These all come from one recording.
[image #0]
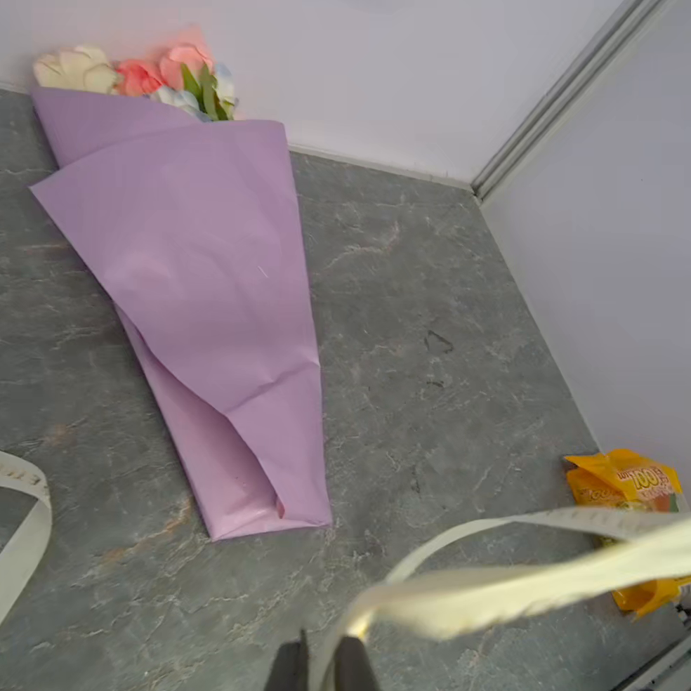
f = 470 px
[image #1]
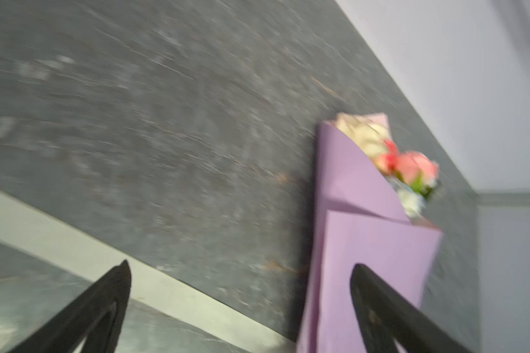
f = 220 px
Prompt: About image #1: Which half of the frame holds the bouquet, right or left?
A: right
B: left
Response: A

